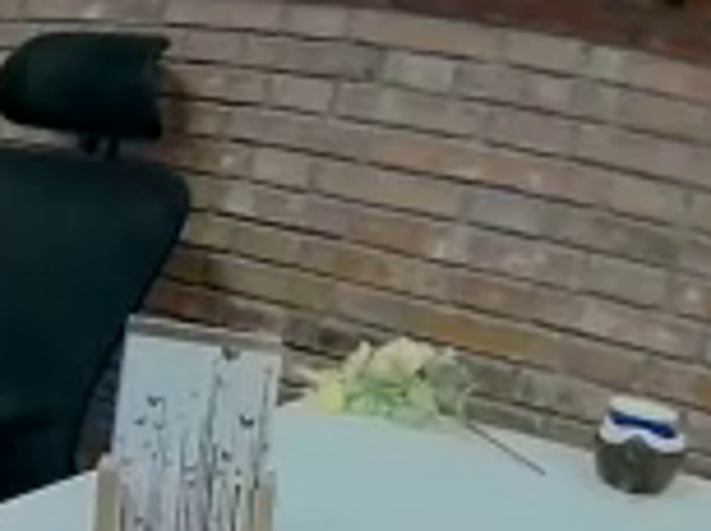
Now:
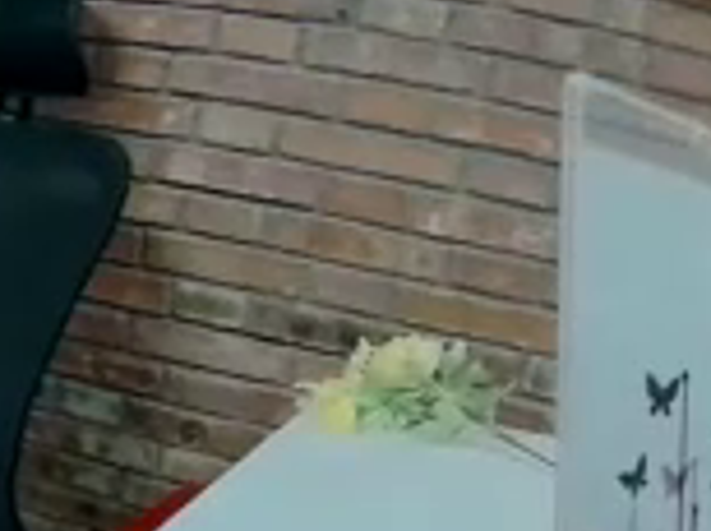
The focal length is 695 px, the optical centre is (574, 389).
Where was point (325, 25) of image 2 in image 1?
[354, 82]
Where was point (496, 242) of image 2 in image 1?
[492, 266]
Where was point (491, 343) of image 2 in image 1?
[484, 355]
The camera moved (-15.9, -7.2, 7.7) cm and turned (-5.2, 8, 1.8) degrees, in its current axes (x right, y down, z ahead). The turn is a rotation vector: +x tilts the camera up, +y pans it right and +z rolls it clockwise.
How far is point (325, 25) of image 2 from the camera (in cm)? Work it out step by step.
Match in image 1: (354, 82)
Lens distortion: too large to triangulate
Depth by eye ~ 79.2 cm
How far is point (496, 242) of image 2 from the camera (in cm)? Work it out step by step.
Match in image 1: (492, 266)
Lens distortion: small
Corrected for the turn = (492, 266) rotated by (5.2, -8, -1.8) degrees = (383, 200)
Shift in x = 383 - 496 = -113 px
Pixels from centre = 383 - 574 = -191 px
Depth = (focal length * move right - pixels from centre * move ahead) / shift = (695 * (-15.9) - (-191) * 7.7) / (-113) = (-11050.5 - (-1470.7)) / (-113) = -9579.8 / (-113) = 84.8 cm
